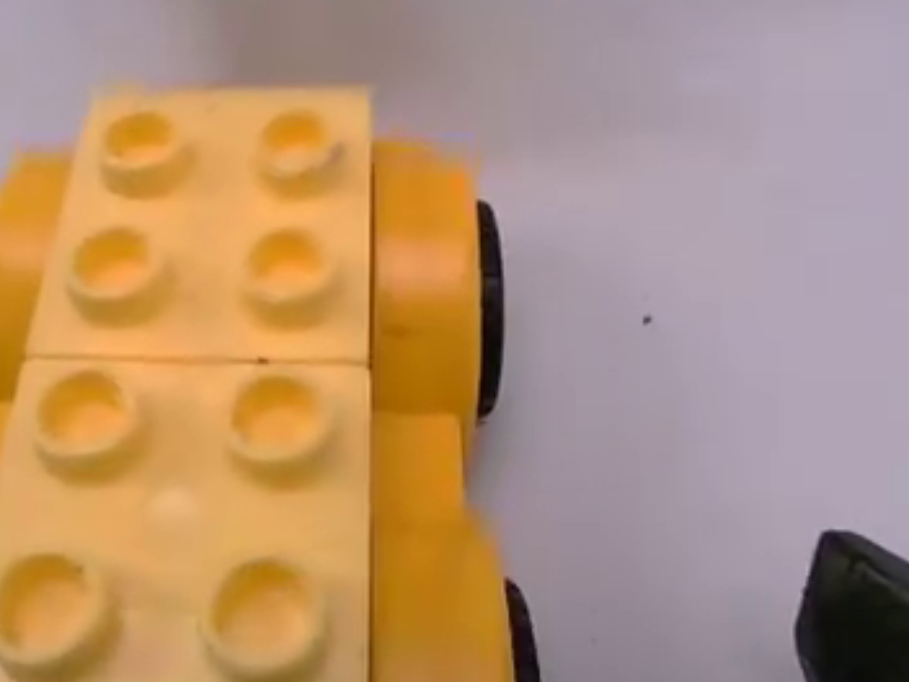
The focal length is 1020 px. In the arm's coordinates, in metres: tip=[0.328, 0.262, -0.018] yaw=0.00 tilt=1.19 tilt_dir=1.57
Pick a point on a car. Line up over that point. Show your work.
Car: at (184, 476)
Going straight down, the gripper lands at: (320, 597)
Error right in the image ≈ -0.011 m
Error up in the image ≈ 0.002 m
Image right, in the arm's axes = (cos(yaw), sin(yaw)) = (cos(0.00), sin(0.00)) = (1.000, 0.000)
Image up, in the arm's axes = (-sin(yaw), cos(yaw)) = (0.000, 1.000)
Move = error right · image right + error up · image up = -0.011 · (1.000, 0.000) + 0.002 · (0.000, 1.000) = (-0.011, 0.002) m
Goal = tip + move = (0.328, 0.262) + (-0.011, 0.002) = (0.317, 0.264) m
Length of the move = √((-0.011)² + 0.002²) = 0.011 m
Lined up already (within 0.02 m)? 0.011 < 0.02, so yes
